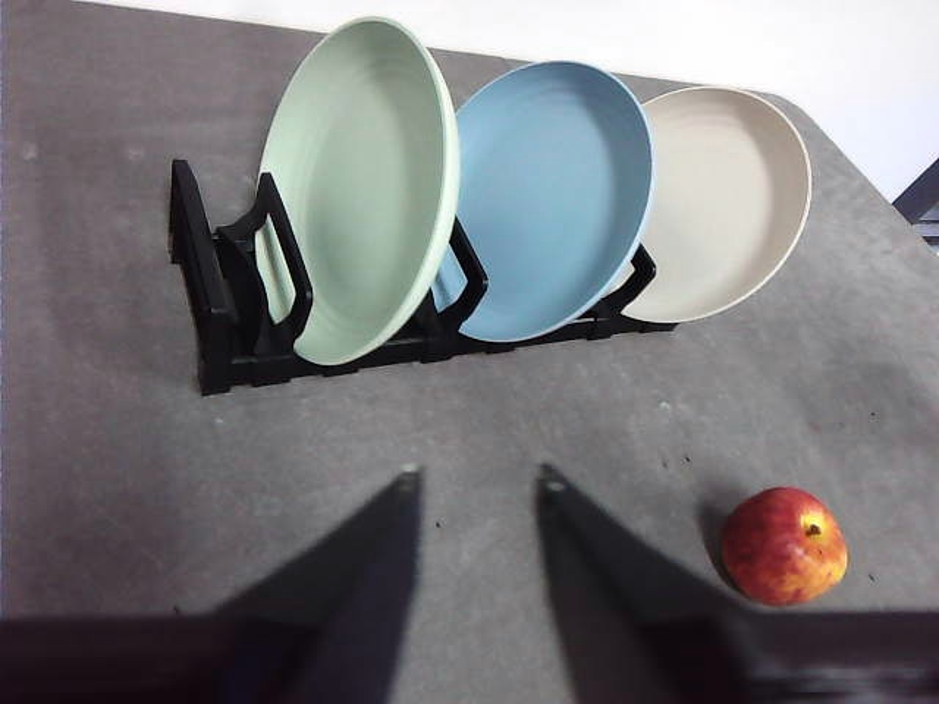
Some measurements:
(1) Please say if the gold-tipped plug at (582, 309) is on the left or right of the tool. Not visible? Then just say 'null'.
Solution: null
